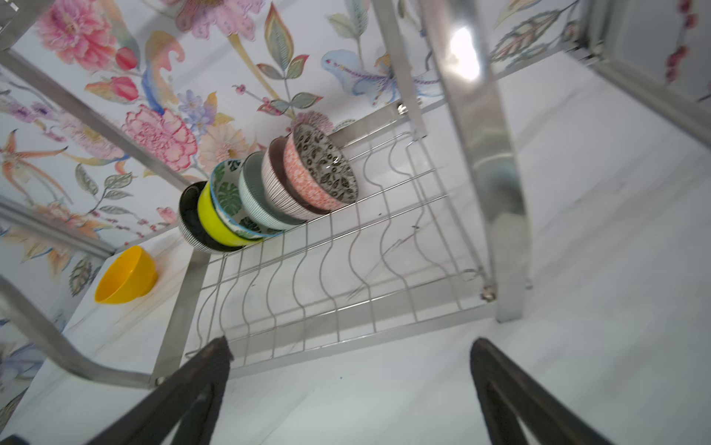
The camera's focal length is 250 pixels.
How far off is the pinkish bowl at (x=307, y=181) from whoever took this picture? No need to be exact. Tell me briefly. -> I'd say 28 centimeters.
am i right that the spot at (x=143, y=216) is further from camera than the spot at (x=620, y=138) -> Yes
Is it the case that the spot at (x=501, y=336) is closer to the camera than the spot at (x=246, y=38)? -> Yes
How much distance lies between the spot at (x=233, y=45) and the pinkish bowl at (x=307, y=181), point to point? No need to be exact. Tell me briefly. -> Roughly 28 centimeters in a straight line.
How far is the spot at (x=202, y=101) from where the picture was taken? No need to be exact. Tell me briefly. -> Close to 45 centimeters.
I need to know which of the spot at (x=88, y=129) and the spot at (x=233, y=45) is farther from the camera. Tell me briefly. -> The spot at (x=88, y=129) is deeper.
What is the distance between the spot at (x=501, y=336) and the spot at (x=88, y=129), measured point to point? No need to be exact. Tell me briefly. -> Just about 74 centimeters.
